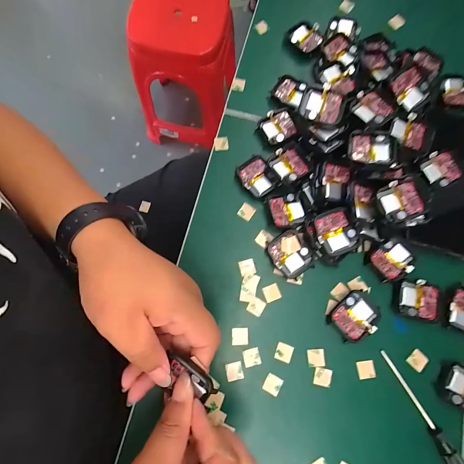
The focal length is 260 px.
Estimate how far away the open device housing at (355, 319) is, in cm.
24.9
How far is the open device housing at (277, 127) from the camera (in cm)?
29.0
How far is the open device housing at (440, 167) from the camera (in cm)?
26.7
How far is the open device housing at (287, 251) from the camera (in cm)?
26.2
